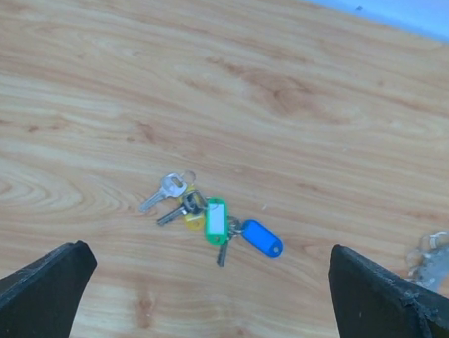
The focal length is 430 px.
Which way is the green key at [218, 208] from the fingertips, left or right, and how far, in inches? 0.4 in to the right.
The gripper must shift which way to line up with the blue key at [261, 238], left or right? Right.
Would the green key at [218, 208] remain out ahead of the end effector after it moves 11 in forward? No.
